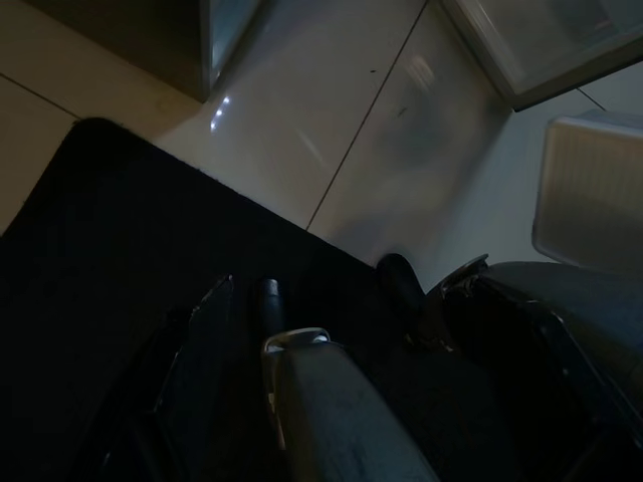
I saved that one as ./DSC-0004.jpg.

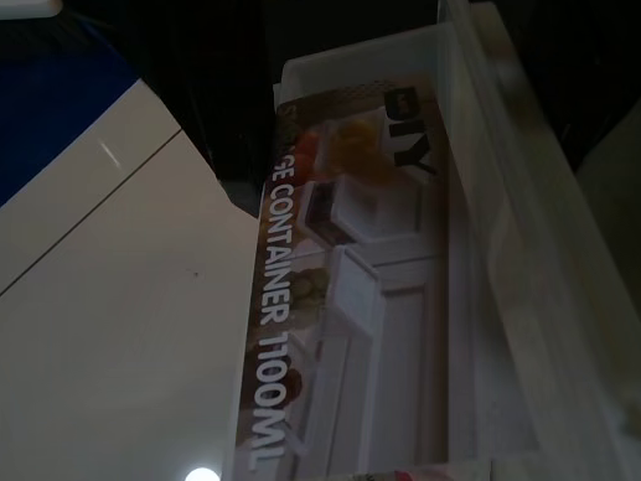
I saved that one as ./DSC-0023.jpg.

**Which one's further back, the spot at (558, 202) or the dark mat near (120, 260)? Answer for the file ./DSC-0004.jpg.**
The more distant is the dark mat near (120, 260).

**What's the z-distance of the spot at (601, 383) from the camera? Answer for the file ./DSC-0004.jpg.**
Close to 71 mm.

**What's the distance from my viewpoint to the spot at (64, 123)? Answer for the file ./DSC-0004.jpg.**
About 585 mm.

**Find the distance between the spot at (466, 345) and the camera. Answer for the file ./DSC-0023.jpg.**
Depth: 75 mm.

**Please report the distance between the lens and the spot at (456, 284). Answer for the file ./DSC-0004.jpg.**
I'd say 454 mm.

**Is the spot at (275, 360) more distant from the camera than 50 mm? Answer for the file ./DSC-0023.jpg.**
yes

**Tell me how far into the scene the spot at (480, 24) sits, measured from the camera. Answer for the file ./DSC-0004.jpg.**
That's 743 mm.

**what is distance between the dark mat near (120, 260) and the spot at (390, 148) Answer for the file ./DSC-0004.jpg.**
About 481 mm.

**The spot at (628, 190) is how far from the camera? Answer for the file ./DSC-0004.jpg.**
It's 314 mm away.

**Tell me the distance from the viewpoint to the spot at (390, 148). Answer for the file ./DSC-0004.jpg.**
Looks like 735 mm.

